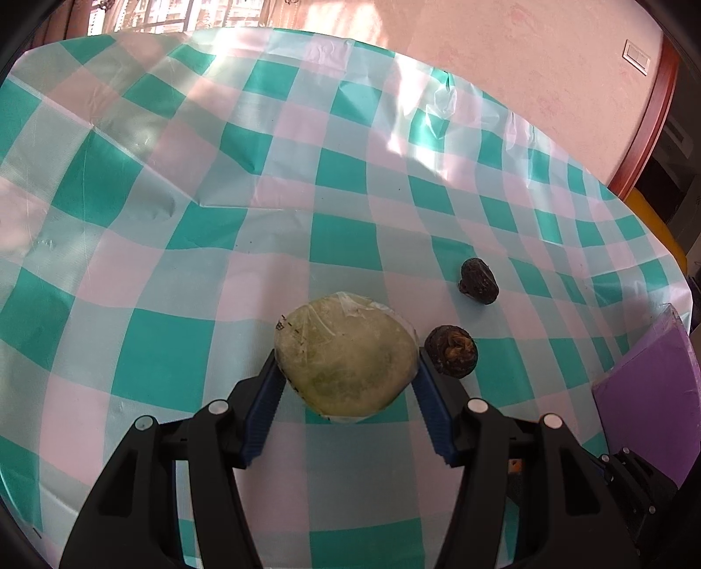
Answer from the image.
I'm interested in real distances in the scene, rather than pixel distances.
**Give an estimate of the distance between pixel (310, 335) and pixel (433, 389).**
54mm

**How far away does pixel (433, 389) sit from the point where this was shot?**
87mm

**Distance of pixel (386, 487) from the lens?**
107mm

**How far is it from pixel (386, 487) over to pixel (188, 305)?**
151mm

